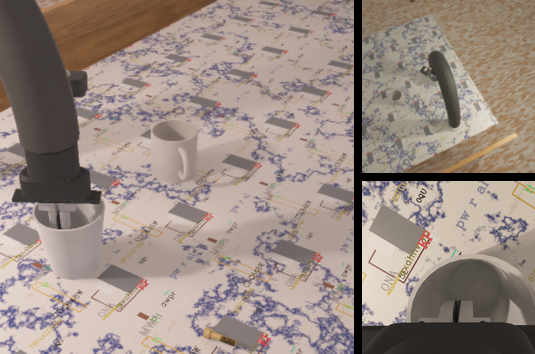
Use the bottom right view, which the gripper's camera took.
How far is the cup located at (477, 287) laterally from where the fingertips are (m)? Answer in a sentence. Seen from the wrist camera, the cup located at (477, 287) is offset from the fingertips by 0.018 m right.
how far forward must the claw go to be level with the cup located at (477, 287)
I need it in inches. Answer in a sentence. The cup located at (477, 287) lies ahead of the gripper tips, along the gripper axis, by 2.4 in.
